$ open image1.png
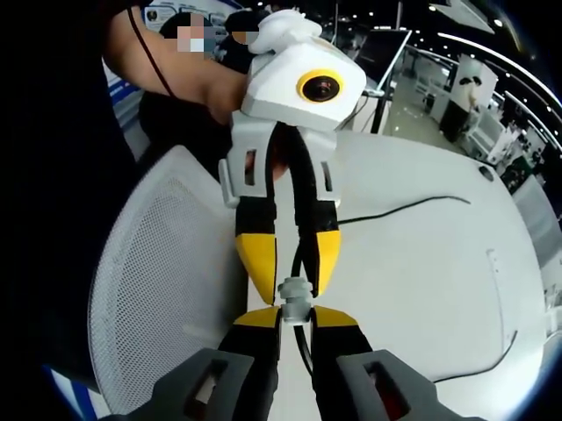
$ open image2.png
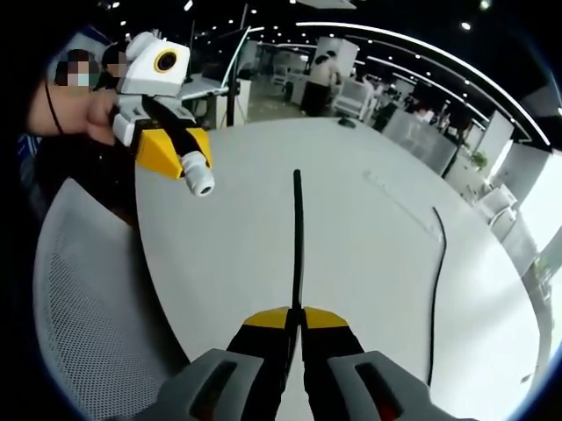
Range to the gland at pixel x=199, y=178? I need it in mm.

112 millimetres.

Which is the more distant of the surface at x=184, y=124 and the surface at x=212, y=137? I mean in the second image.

The surface at x=212, y=137.

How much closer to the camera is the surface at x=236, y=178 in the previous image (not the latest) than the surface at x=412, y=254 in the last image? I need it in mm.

238 millimetres.

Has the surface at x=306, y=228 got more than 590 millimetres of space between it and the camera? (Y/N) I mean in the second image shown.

N.

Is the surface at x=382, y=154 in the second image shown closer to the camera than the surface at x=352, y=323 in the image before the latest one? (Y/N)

N.

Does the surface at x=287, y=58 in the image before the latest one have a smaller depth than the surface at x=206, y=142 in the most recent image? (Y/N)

Y.

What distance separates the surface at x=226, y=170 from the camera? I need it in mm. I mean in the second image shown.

417 millimetres.

